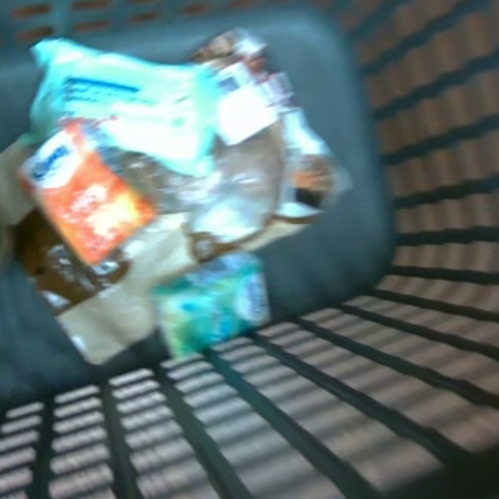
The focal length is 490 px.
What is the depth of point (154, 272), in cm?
33.7
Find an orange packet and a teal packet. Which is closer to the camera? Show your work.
Orange packet: pixel (98, 211), depth ≈ 28.8 cm
Teal packet: pixel (211, 302), depth ≈ 32.4 cm
Compare the depths: 28.8 < 32.4
Answer: orange packet
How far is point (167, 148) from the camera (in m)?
0.319
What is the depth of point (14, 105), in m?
0.332
